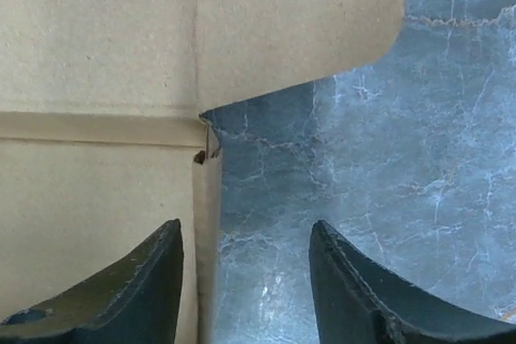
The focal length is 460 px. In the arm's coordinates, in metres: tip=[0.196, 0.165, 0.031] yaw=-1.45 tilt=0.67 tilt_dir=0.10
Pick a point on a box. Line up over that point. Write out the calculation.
Box: at (25, 47)
Going straight down, the gripper lands at: (245, 207)
Error right in the picture ≈ -0.076 m
Error up in the picture ≈ 0.058 m
Picture right, in the arm's axes = (cos(yaw), sin(yaw)) = (cos(-1.45), sin(-1.45)) = (0.121, -0.993)
Picture up, in the arm's axes = (-sin(yaw), cos(yaw)) = (0.993, 0.121)
Move = error right × picture right + error up × picture up = -0.076 × (0.121, -0.993) + 0.058 × (0.993, 0.121) = (0.048, 0.082) m
Goal = tip + move = (0.196, 0.165) + (0.048, 0.082) = (0.244, 0.247) m
Length of the move = √(0.048² + 0.082²) = 0.095 m
Already lined up (within 0.02 m)? 0.095 ≥ 0.02, so no
